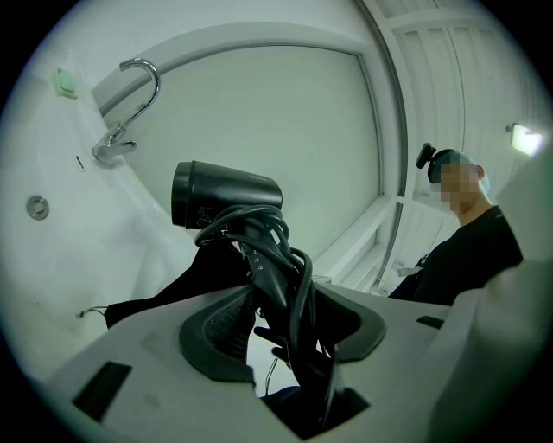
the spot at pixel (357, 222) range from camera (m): 1.269
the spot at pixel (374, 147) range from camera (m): 1.038
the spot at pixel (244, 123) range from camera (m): 0.484
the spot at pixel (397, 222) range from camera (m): 1.582
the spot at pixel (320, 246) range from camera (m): 1.126
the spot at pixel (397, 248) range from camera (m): 1.755
